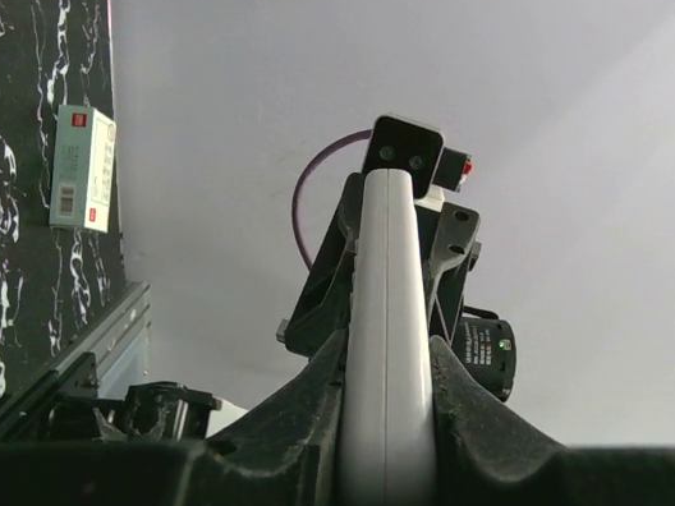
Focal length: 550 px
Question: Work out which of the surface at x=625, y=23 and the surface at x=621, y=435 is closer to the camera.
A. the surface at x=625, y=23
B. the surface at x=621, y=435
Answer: A.

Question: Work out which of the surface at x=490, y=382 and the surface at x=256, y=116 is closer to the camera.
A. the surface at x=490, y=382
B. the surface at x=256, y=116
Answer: A.

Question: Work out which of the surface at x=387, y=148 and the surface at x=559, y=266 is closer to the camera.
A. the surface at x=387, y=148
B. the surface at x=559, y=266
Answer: A.

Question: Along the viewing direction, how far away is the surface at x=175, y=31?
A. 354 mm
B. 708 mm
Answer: B.

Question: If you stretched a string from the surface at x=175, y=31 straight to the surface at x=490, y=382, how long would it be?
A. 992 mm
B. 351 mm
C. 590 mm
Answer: C.

